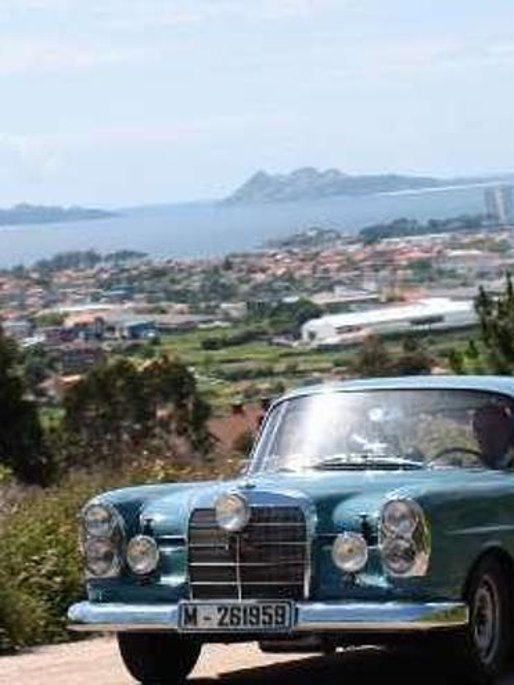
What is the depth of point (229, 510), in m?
10.289
